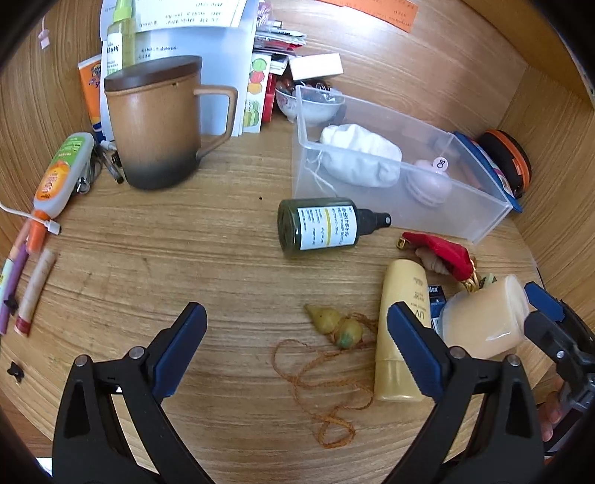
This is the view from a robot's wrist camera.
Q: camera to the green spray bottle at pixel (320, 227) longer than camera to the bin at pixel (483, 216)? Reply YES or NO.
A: NO.
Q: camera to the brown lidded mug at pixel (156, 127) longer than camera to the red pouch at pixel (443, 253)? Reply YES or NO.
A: NO.
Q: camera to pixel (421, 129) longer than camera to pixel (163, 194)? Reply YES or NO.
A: YES.
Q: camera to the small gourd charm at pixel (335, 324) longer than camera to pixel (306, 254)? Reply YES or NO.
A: NO.
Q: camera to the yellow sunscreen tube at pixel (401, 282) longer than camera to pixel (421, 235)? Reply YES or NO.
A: NO.
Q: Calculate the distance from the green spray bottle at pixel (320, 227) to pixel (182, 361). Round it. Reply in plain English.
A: Around 11cm, point to point.
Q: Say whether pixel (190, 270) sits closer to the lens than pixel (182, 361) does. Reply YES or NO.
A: NO.
